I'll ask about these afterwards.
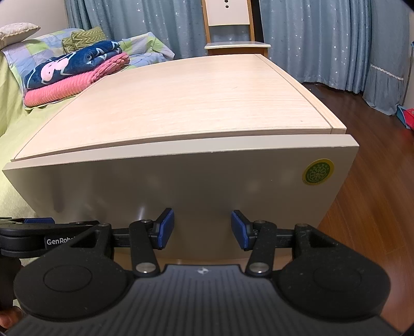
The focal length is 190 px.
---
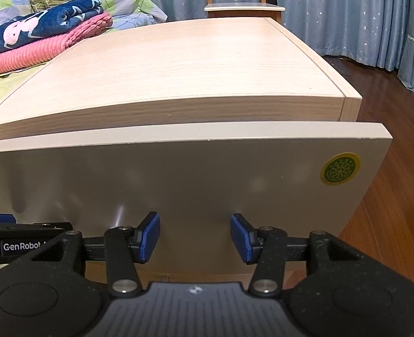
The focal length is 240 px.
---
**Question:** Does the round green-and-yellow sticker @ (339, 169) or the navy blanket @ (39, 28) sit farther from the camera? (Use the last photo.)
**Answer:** navy blanket

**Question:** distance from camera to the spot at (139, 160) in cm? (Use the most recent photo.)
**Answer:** 11.9

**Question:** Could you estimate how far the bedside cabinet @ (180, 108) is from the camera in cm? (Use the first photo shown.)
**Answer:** 16.0

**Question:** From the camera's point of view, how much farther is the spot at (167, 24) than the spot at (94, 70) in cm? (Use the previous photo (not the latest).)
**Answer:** 49.6

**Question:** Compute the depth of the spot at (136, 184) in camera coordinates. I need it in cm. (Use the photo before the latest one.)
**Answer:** 12.3

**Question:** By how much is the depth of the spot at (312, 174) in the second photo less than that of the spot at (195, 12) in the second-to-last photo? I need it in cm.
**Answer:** 94.9

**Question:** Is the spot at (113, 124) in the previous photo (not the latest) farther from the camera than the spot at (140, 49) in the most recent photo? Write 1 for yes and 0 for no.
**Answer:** 0

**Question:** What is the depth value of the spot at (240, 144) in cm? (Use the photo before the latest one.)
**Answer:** 10.6

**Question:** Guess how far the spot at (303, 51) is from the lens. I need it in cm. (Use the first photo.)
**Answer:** 112.8

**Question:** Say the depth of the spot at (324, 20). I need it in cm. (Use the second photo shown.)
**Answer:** 115.8

